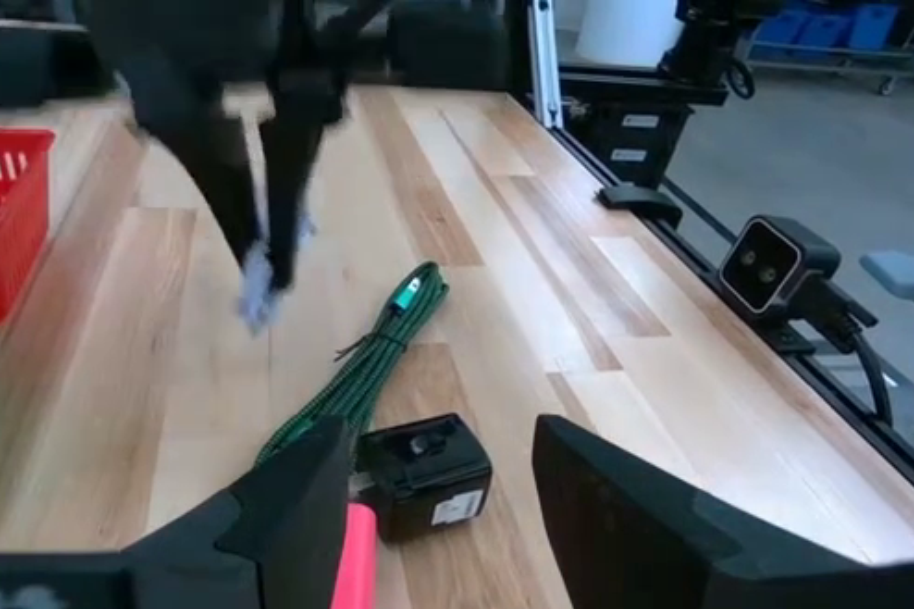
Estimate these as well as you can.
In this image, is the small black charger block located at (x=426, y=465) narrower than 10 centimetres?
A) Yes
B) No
A) Yes

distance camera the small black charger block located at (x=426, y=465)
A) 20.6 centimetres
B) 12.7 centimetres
A) 20.6 centimetres

